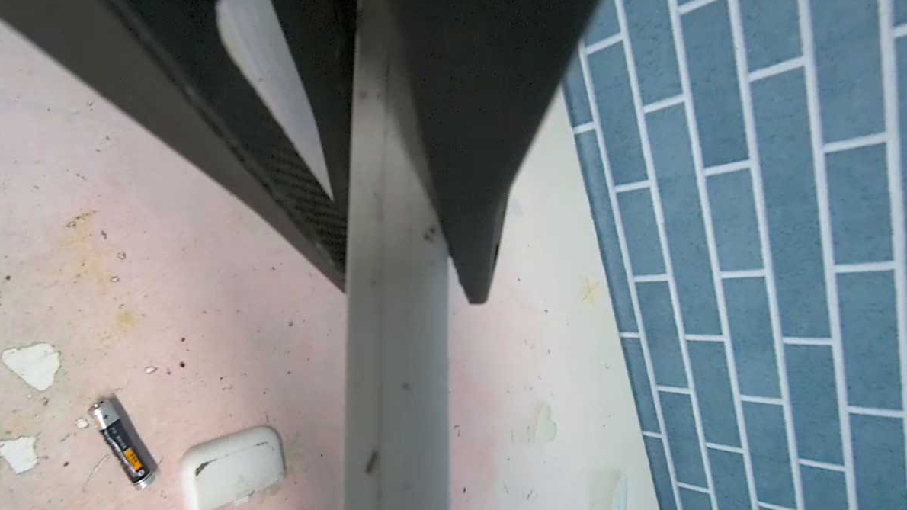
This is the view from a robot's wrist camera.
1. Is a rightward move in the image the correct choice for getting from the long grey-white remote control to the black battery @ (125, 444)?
no
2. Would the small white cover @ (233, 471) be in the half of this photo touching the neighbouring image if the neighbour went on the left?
yes
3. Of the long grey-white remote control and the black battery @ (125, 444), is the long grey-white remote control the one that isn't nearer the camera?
no
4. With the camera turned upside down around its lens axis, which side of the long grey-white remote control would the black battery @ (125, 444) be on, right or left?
right
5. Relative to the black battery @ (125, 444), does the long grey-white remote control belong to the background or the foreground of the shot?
the foreground
